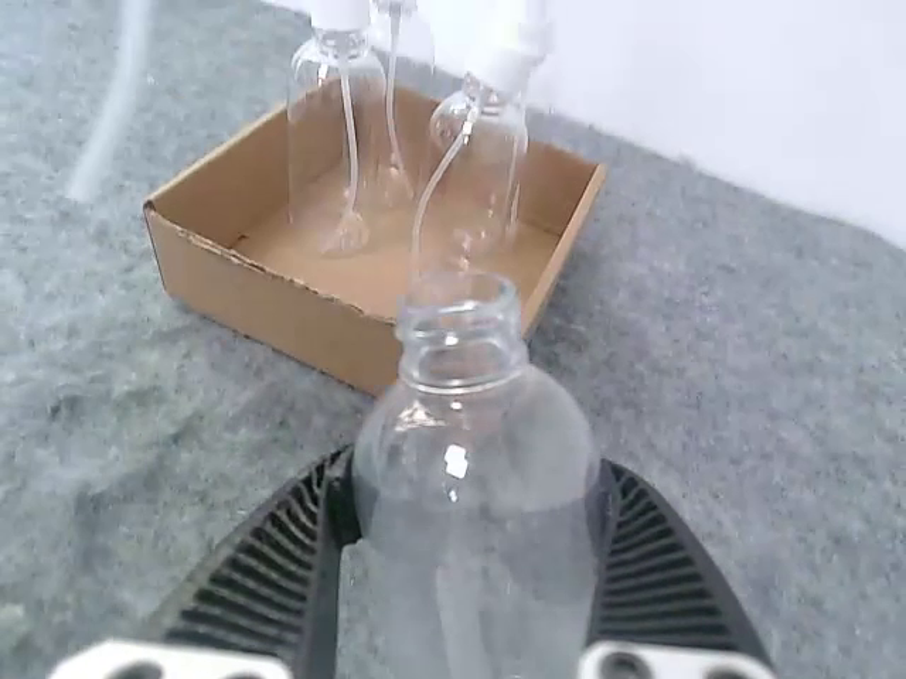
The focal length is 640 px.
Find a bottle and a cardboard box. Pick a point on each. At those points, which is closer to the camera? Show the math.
Bottle: at (483, 495), depth ~ 11.4 cm
Cardboard box: at (288, 300), depth ~ 26.9 cm
Compare the depths: 11.4 < 26.9
Closer: bottle
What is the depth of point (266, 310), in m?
0.280
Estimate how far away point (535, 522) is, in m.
0.116
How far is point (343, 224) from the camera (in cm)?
36.8
